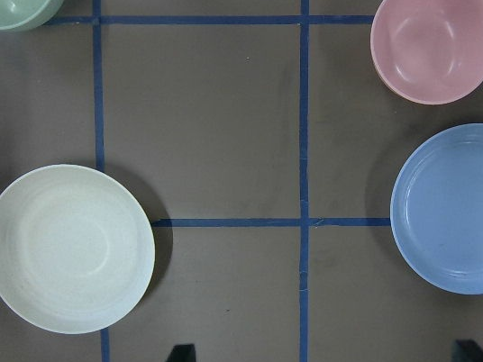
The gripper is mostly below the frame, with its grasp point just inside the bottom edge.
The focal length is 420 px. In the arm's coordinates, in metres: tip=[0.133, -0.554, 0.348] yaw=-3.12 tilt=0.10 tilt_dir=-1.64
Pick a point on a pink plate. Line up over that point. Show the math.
Pink plate: at (435, 31)
Going straight down, the gripper lands at: (298, 243)
Offset right in the picture ≈ 0.163 m
Offset up in the picture ≈ 0.248 m
Picture right, in the arm's axes = (cos(yaw), sin(yaw)) = (cos(-3.12), sin(-3.12)) = (-1.000, -0.022)
Picture up, in the arm's axes = (-sin(yaw), cos(yaw)) = (0.022, -1.000)
Move = offset right · picture right + offset up · picture up = 0.163 · (-1.000, -0.022) + 0.248 · (0.022, -1.000) = (-0.158, -0.252) m
Target = tip + move = (0.133, -0.554) + (-0.158, -0.252) = (-0.025, -0.806) m
Length of the move = √((-0.158)² + (-0.252)²) = 0.297 m
Lined up before moving (within 0.02 m)? 0.297 ≥ 0.02, so no
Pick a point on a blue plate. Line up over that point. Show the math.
Blue plate: at (475, 203)
Going straight down, the gripper lands at: (298, 243)
Offset right in the picture ≈ 0.214 m
Offset up in the picture ≈ 0.046 m
Picture right, in the arm's axes = (cos(yaw), sin(yaw)) = (cos(-3.12), sin(-3.12)) = (-1.000, -0.022)
Picture up, in the arm's axes = (-sin(yaw), cos(yaw)) = (0.022, -1.000)
Move = offset right · picture right + offset up · picture up = 0.214 · (-1.000, -0.022) + 0.046 · (0.022, -1.000) = (-0.213, -0.051) m
Target = tip + move = (0.133, -0.554) + (-0.213, -0.051) = (-0.080, -0.605) m
Length of the move = √((-0.213)² + (-0.051)²) = 0.219 m
Lined up before moving (within 0.02 m)? 0.219 ≥ 0.02, so no
